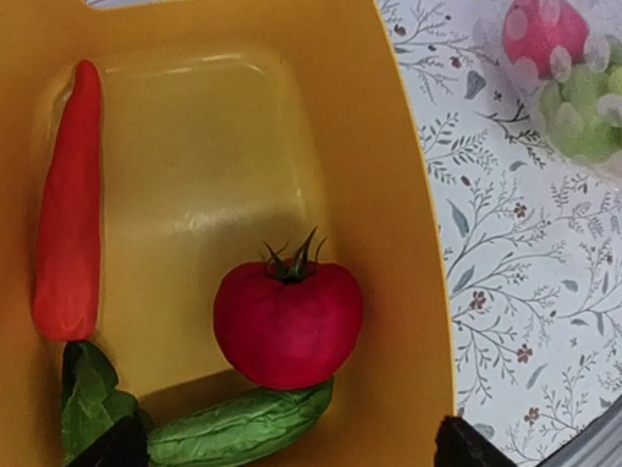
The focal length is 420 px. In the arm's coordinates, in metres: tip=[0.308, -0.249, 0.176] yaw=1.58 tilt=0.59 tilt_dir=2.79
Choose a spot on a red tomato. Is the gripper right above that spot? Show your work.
Red tomato: pixel (289, 323)
Going straight down, the gripper lands at: (240, 356)
Gap right in the picture: about 0.021 m
Gap up in the picture: about 0.018 m
Picture right, in the arm's axes = (cos(yaw), sin(yaw)) = (cos(1.58), sin(1.58)) = (-0.009, 1.000)
Picture up, in the arm's axes = (-sin(yaw), cos(yaw)) = (-1.000, -0.009)
Move = gap right * picture right + gap up * picture up = 0.021 * (-0.009, 1.000) + 0.018 * (-1.000, -0.009) = (-0.018, 0.021) m
Goal = tip + move = (0.308, -0.249) + (-0.018, 0.021) = (0.290, -0.228) m
Distance to move = sqrt((-0.018)^2 + 0.021^2) = 0.028 m
Lined up (within 0.02 m)? 0.028 >= 0.02, so no
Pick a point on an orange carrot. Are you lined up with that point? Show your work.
Orange carrot: pixel (70, 204)
Going straight down, the gripper lands at: (240, 356)
Gap right in the picture: about -0.095 m
Gap up in the picture: about 0.078 m
Picture right, in the arm's axes = (cos(yaw), sin(yaw)) = (cos(1.58), sin(1.58)) = (-0.009, 1.000)
Picture up, in the arm's axes = (-sin(yaw), cos(yaw)) = (-1.000, -0.009)
Move = gap right * picture right + gap up * picture up = -0.095 * (-0.009, 1.000) + 0.078 * (-1.000, -0.009) = (-0.077, -0.096) m
Goal = tip + move = (0.308, -0.249) + (-0.077, -0.096) = (0.231, -0.345) m
Distance to move = sqrt((-0.077)^2 + (-0.096)^2) = 0.123 m
Lined up (within 0.02 m)? 0.123 >= 0.02, so no
